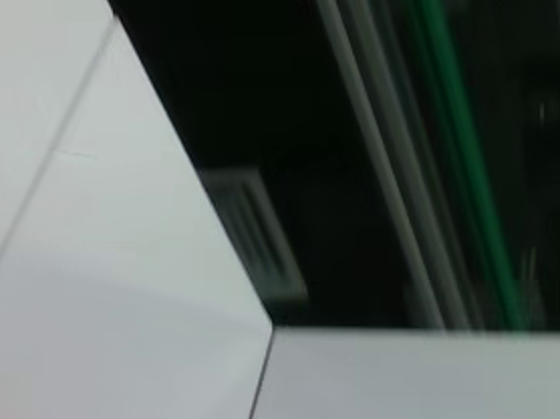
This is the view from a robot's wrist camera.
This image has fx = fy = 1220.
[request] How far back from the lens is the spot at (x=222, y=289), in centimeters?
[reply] Approximately 106.8 cm
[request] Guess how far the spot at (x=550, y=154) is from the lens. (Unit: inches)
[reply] Approximately 130.0 in
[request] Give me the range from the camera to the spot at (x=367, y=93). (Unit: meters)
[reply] Approximately 2.943 m
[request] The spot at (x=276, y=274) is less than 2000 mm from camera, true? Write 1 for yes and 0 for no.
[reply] 0
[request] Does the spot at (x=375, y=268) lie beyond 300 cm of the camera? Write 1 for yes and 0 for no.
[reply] 1
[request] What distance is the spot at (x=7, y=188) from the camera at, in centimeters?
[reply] Approximately 75.6 cm
